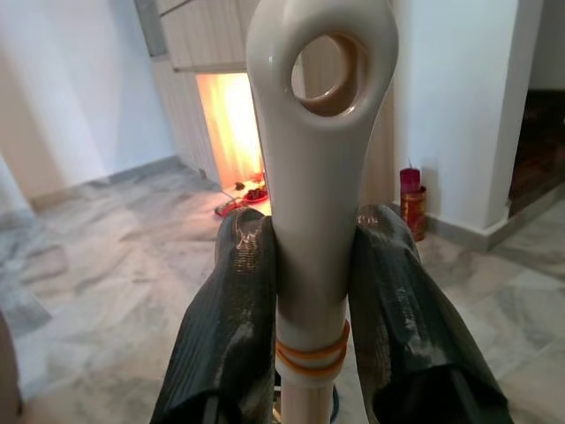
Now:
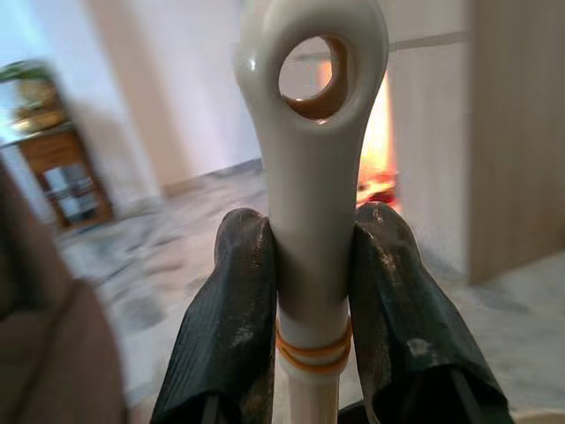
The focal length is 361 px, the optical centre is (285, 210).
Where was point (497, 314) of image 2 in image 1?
hidden
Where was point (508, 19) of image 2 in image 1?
[326, 56]
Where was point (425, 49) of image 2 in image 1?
hidden
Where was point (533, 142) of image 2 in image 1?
hidden
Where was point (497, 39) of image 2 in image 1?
[320, 68]
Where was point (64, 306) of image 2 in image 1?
out of view
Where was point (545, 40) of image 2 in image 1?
hidden
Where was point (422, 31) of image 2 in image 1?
hidden
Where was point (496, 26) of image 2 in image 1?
[319, 59]
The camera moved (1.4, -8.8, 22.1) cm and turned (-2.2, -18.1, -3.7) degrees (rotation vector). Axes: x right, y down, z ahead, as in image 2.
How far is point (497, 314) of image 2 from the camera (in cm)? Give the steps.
Match in image 1: hidden, so can't triangulate
Estimated depth: about 95.4 cm
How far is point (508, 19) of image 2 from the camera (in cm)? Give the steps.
Match in image 1: (326, 56)
Lens distortion: small
Without the rotation = (326, 56) rotated by (2.2, 18.1, 3.7) degrees = (464, 30)
Disparity in x = 464 - 508 = -44 px
Pixels from centre = 464 - 285 = 179 px
Depth = (focal length * move right - pixels from centre * move ahead) / disparity = (361 * 1.4 - 179 * 22.1) / (-44) = (505.4 - 3955.9) / (-44) = -3450.5 / (-44) = 78.4 cm
